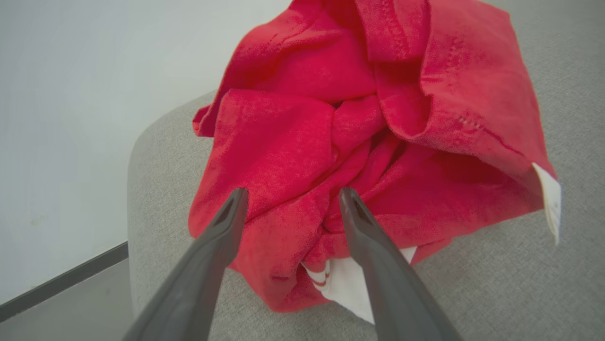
Work out which of the surface at (170,142) and the surface at (242,144) is closer to the camera. surface at (242,144)
Please tell me the depth of the surface at (225,145) as seen from the camera. I need it in centimetres. 12.0
what depth is the surface at (199,321) at
I need it in centimetres. 6.4
How far away does the surface at (104,183) sit from the point where this was shot? I need it in centimetres. 44.3
What depth does the camera see the surface at (553,44) at? I need it in centimetres. 22.8
